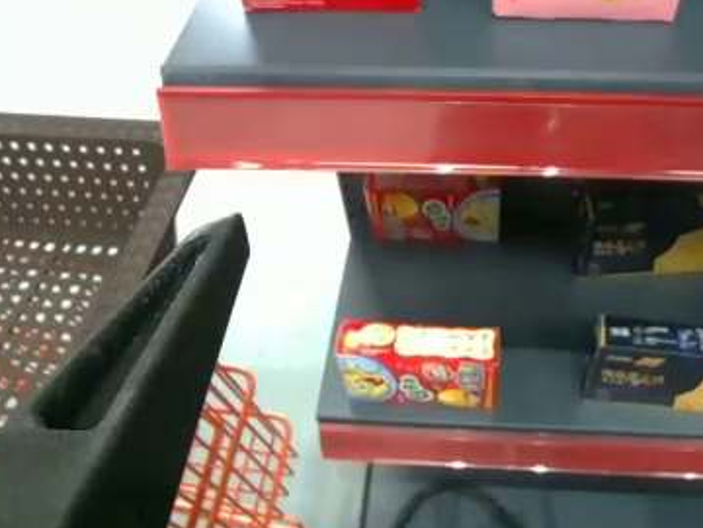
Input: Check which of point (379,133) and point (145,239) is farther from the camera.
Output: Point (145,239)
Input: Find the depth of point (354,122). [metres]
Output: 0.320 m
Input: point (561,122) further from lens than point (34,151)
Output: No
